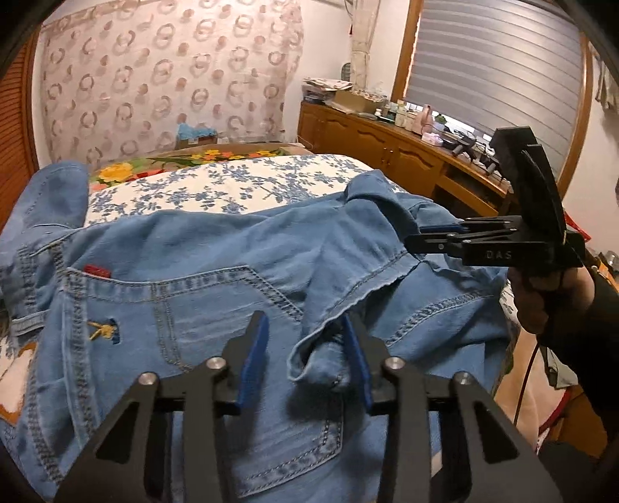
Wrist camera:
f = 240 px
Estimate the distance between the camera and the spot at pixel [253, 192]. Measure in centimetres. roughly 31.3 cm
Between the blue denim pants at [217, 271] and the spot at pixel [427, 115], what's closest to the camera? the blue denim pants at [217, 271]
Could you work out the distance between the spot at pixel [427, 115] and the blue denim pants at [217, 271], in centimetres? roughly 169.6 cm
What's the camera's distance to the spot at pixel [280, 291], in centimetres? roughly 15.7 cm
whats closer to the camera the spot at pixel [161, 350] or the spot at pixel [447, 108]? the spot at pixel [161, 350]
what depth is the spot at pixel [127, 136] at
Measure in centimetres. roughly 127.6 cm
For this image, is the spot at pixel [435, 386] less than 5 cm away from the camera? no
